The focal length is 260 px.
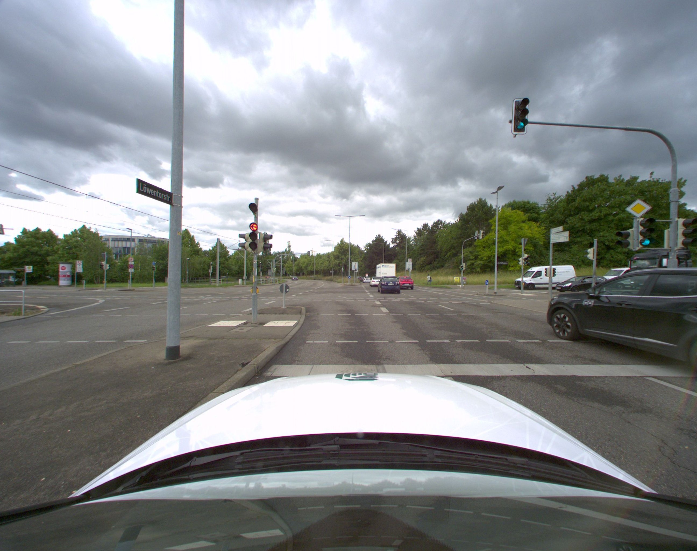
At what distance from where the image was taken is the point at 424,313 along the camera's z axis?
33.3 feet

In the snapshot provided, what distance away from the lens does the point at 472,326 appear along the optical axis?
7670 mm

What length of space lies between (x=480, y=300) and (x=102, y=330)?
16918 millimetres

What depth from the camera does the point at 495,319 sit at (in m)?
8.85

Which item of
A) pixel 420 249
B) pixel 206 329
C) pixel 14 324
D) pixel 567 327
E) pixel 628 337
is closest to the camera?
pixel 628 337

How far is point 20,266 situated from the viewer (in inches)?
2049

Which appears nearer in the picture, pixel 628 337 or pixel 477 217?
pixel 628 337

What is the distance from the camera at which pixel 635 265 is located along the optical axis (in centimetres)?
2326

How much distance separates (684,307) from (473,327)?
4.08m

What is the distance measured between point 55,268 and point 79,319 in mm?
62985

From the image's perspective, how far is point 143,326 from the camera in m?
8.06

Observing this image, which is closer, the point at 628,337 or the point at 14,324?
the point at 628,337

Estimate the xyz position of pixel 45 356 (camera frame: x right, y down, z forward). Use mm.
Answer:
(-6004, 1582, 5091)

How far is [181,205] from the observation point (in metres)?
4.34

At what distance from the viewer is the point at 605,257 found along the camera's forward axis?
42076 mm

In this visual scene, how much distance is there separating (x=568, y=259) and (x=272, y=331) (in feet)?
173

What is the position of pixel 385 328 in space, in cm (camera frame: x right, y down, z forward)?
(93, 153, 751)

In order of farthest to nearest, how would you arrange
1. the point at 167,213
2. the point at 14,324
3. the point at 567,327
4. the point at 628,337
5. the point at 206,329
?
the point at 14,324
the point at 206,329
the point at 567,327
the point at 628,337
the point at 167,213

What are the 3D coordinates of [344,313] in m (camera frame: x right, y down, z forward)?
(-0.38, 1.56, 10.56)

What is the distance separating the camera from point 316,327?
25.3 ft

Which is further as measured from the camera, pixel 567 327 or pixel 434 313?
pixel 434 313

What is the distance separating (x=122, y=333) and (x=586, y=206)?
6000 centimetres

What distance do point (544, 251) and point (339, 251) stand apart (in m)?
40.8
